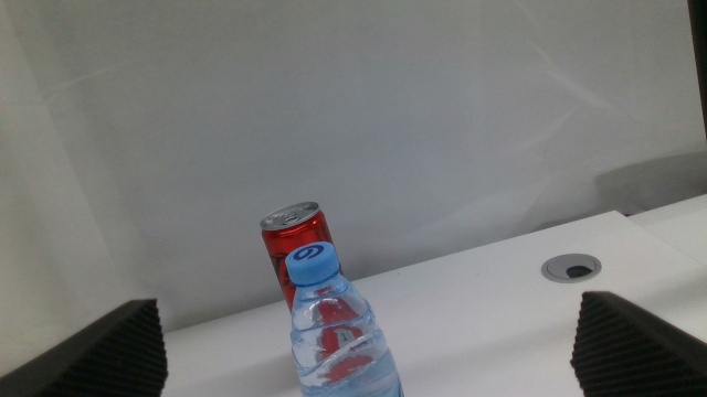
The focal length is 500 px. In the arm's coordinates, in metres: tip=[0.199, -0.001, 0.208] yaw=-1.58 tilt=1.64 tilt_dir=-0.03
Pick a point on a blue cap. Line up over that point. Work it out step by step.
Blue cap: at (313, 259)
Where the gripper would land: below the picture
Gap right in the picture ≈ -0.042 m
Gap up in the picture ≈ 0.168 m
Picture right, in the arm's axes = (cos(yaw), sin(yaw)) = (cos(-1.58), sin(-1.58)) = (-0.009, -1.000)
Picture up, in the arm's axes = (-sin(yaw), cos(yaw)) = (1.000, -0.009)
Move = gap right × picture right + gap up × picture up = -0.042 × (-0.009, -1.000) + 0.168 × (1.000, -0.009) = (0.168, 0.040) m
New position = tip + move = (0.199, -0.001) + (0.168, 0.040) = (0.367, 0.039) m
Distance to move = √(0.168² + 0.040²) = 0.173 m
Lined up before the move (within 0.02 m)? 0.173 ≥ 0.02, so no
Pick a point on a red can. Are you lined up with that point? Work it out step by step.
Red can: at (293, 226)
Where the gripper would land: below the picture
Gap right in the picture ≈ -0.072 m
Gap up in the picture ≈ 0.286 m
Picture right, in the arm's axes = (cos(yaw), sin(yaw)) = (cos(-1.58), sin(-1.58)) = (-0.009, -1.000)
Picture up, in the arm's axes = (-sin(yaw), cos(yaw)) = (1.000, -0.009)
Move = gap right × picture right + gap up × picture up = -0.072 × (-0.009, -1.000) + 0.286 × (1.000, -0.009) = (0.287, 0.069) m
New position = tip + move = (0.199, -0.001) + (0.287, 0.069) = (0.486, 0.068) m
Distance to move = √(0.287² + 0.069²) = 0.295 m
Lined up (within 0.02 m)? 0.295 ≥ 0.02, so no
